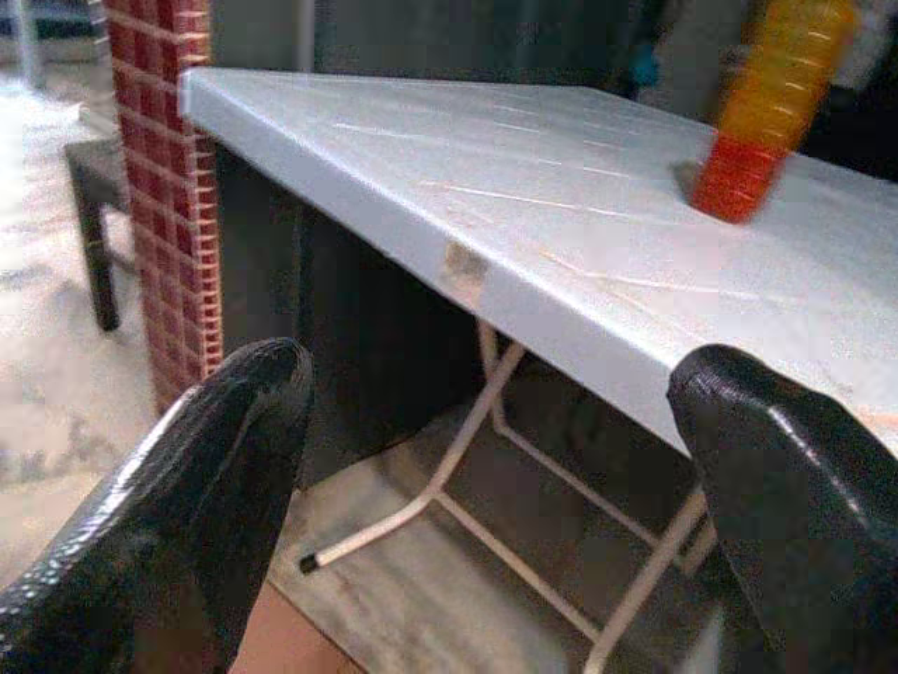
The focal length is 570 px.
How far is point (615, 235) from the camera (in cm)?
37.2
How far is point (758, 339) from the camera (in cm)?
28.8
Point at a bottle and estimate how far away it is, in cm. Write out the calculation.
Pixel: (771, 106)
Edge pixels: (729, 84), (811, 121)
Size in the image = sqrt((811 - 729)**2 + (121 - 84)**2) = 90 px
Real size ~ 6.4 cm
Distance = focal length * real size / size in the image = 570 * 6.4 / 90 = 40.5 cm
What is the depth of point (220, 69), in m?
0.539
